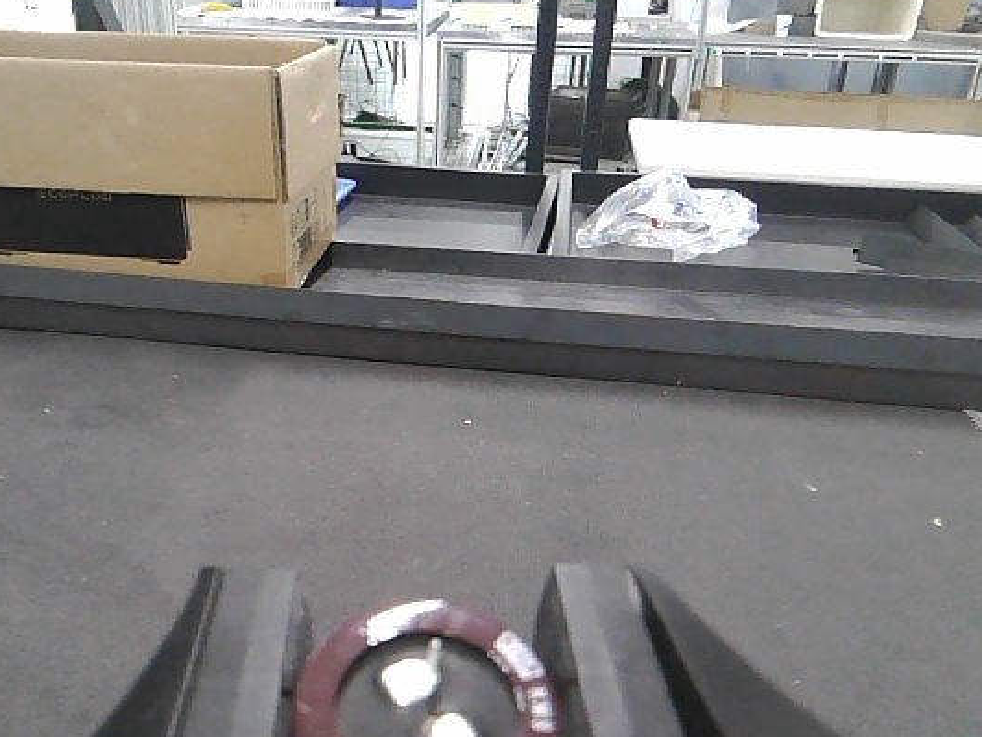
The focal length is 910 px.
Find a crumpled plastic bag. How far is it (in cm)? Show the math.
Position in the image: (672, 215)
Opposite edges: (594, 209), (758, 221)
Size in pixels = √((758 - 594)² + (221 - 209)²) = 164 px
Actual size ≈ 26.9 cm
Distance = focal length · actual size / size in pixels = 910 · 26.9 / 164 = 149.3 cm
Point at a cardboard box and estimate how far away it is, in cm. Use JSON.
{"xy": [100, 148], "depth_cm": 92.7}
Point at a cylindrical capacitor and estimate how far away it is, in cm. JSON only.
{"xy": [427, 721], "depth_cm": 9.2}
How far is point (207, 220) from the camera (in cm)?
95.3
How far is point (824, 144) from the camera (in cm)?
209.3
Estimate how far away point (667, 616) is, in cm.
10.1
